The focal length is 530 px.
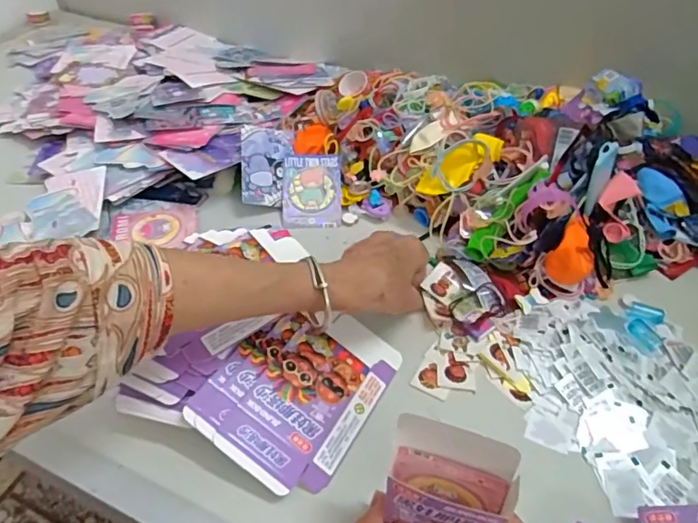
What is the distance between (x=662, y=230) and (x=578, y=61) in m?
0.290

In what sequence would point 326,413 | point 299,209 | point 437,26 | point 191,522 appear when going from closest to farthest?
point 191,522, point 326,413, point 299,209, point 437,26

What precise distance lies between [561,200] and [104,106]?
532 millimetres

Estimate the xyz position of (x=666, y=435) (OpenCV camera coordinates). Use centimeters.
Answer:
(23.6, 13.0, 39.4)

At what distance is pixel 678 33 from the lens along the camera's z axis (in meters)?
0.657

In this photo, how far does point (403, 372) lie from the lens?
0.434 metres

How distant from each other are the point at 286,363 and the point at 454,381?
13.8 cm

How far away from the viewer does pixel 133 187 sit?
570 mm

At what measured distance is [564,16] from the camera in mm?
651

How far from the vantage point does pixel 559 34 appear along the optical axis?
2.189 ft

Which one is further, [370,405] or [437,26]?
[437,26]

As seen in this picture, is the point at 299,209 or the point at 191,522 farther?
the point at 299,209

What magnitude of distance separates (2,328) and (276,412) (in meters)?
0.188

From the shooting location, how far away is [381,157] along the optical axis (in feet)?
1.879

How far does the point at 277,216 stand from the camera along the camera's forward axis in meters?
0.575

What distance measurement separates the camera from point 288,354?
1.340 feet

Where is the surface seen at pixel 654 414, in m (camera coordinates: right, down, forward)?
(0.233, 0.117, 0.403)

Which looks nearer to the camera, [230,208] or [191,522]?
[191,522]

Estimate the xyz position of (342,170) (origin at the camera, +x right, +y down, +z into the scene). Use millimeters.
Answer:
(-8, -101, 590)

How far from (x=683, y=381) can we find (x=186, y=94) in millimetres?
607

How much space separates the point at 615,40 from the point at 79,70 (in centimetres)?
72.0

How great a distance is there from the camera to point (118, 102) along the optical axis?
648mm

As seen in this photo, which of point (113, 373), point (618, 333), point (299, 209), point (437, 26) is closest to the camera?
point (113, 373)
